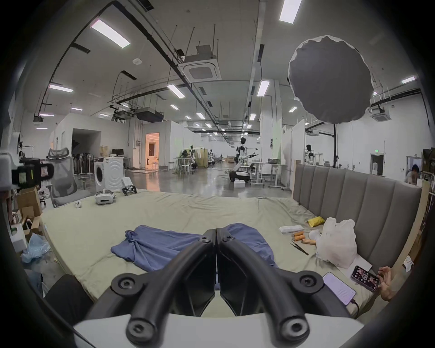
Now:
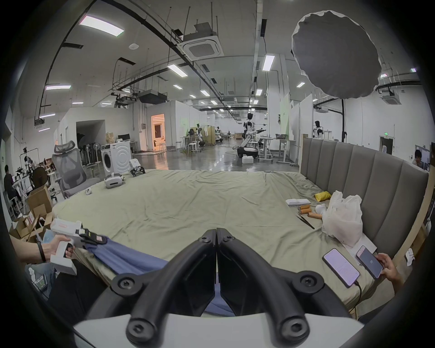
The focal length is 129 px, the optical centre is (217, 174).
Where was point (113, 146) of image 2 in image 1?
[106, 160]
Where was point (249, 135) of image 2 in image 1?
[242, 159]
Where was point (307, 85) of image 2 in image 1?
[299, 110]
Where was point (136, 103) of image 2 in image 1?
[133, 119]
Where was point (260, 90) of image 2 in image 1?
[254, 115]
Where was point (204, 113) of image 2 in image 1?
[198, 135]
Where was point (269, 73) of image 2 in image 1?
[263, 99]
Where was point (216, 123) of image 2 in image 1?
[209, 146]
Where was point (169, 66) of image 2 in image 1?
[168, 85]
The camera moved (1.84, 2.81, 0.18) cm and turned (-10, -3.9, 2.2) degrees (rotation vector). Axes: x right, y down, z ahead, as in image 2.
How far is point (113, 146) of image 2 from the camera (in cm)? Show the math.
Match in image 1: (106, 160)
Lens distortion: too large to triangulate
Depth by eye: about 215.5 cm
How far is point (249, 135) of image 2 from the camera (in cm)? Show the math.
Match in image 1: (242, 159)
Lens distortion: small
With the camera's turn undone = (242, 159) rotated by (10, 3.9, -2.2) degrees = (251, 134)
Shift in x = 251 - 249 = 2 px, too small to triangulate
Depth by eye: about 413.0 cm
